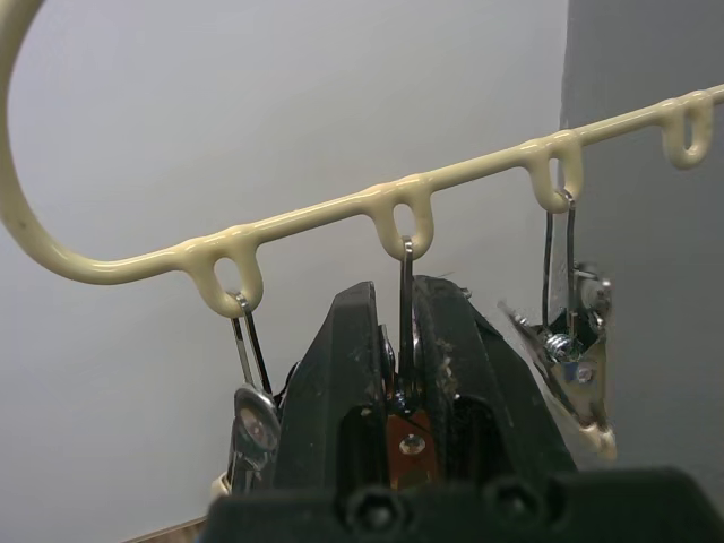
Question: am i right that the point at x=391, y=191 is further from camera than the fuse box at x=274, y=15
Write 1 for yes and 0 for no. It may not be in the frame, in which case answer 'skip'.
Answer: skip

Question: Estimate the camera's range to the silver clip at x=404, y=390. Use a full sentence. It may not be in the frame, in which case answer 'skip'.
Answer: The photo places the silver clip at x=404, y=390 at a depth of 8.7 centimetres.

